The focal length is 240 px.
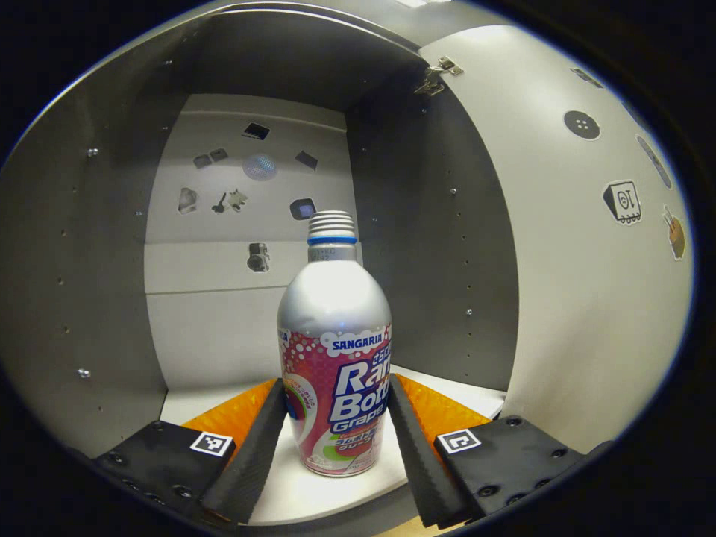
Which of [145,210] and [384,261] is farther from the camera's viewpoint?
[384,261]

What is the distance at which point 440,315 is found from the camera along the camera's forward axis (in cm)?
29.1

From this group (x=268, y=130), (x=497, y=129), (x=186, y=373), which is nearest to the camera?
(x=497, y=129)

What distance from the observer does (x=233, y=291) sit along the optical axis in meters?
0.289

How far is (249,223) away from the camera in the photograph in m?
0.321

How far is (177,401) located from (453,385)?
0.370 m

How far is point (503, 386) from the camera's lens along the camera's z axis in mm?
208

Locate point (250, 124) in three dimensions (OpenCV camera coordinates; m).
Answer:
(-0.189, -0.309, 0.335)

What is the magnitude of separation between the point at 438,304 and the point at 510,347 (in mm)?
116

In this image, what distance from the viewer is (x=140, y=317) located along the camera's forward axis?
0.187 m

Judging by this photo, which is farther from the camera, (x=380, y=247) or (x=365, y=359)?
(x=380, y=247)

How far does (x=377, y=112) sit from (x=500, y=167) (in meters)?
0.294

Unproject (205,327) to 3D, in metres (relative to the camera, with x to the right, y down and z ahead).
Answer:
(-0.201, 0.089, 0.261)

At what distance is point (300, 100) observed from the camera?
0.390m

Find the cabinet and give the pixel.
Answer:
(74, 283)

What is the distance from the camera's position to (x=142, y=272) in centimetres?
20.9

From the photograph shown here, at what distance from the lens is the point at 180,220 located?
260mm

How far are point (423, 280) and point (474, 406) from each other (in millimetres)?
195
